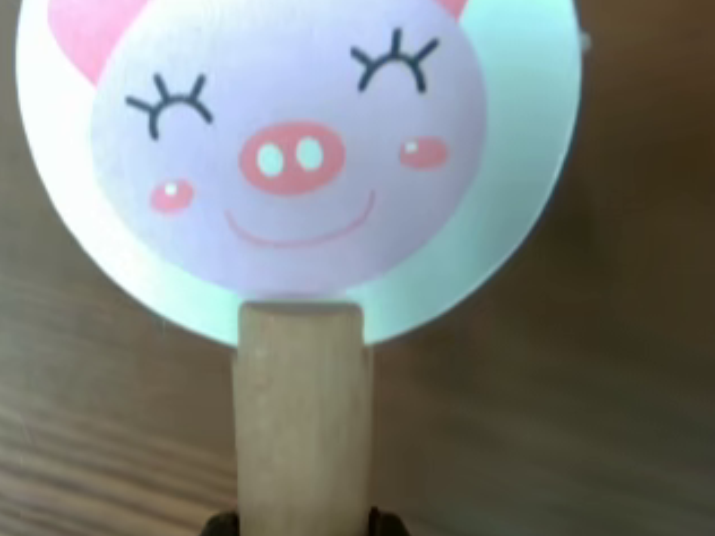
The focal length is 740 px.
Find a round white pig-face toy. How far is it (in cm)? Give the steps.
Pixel: (277, 145)
Opposite edges: (26, 111), (573, 111)
Size in pixels = 573 − 26 = 547 px
True size ≈ 5.5 cm
Depth = focal length × true size ÷ size in pixels = 740 × 5.5 ÷ 547 = 7.4 cm
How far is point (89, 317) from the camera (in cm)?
16.2
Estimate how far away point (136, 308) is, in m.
0.161
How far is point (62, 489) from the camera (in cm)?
17.7
